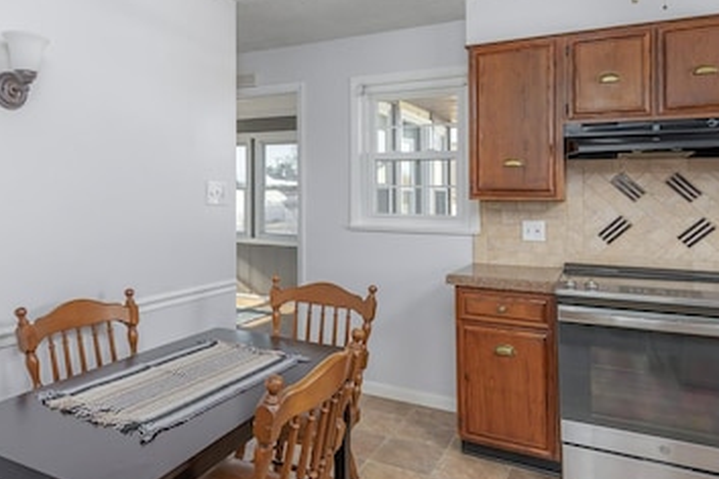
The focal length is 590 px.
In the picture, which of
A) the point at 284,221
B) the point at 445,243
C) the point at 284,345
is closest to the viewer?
the point at 284,345

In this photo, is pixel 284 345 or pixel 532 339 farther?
pixel 532 339

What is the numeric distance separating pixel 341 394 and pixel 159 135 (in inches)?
69.9

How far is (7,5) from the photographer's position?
6.52 feet

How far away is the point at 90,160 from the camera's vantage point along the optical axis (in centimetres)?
233

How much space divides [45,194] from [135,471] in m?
1.35

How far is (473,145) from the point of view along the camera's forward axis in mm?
3421

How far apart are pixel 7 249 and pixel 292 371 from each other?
112 cm

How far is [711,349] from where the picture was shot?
8.68ft

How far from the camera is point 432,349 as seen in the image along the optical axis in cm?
389

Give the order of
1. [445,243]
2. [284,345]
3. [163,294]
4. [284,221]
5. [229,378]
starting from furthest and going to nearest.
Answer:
1. [284,221]
2. [445,243]
3. [163,294]
4. [284,345]
5. [229,378]

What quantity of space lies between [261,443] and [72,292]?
55.8 inches

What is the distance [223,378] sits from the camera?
1852mm

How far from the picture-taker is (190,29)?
9.68 feet

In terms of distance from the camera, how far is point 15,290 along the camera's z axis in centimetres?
199

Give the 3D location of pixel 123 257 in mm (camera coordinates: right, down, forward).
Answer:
(-1056, 83, 2499)

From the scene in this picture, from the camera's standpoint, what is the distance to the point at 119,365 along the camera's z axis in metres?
1.97

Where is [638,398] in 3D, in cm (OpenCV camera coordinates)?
(119, 71, 275)

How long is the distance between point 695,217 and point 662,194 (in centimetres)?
19

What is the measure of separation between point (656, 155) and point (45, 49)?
293 centimetres

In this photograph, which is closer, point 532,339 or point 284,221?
point 532,339

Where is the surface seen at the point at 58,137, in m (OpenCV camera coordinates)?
(-1.17, -0.39, 2.18)

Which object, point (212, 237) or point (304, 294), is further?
point (212, 237)
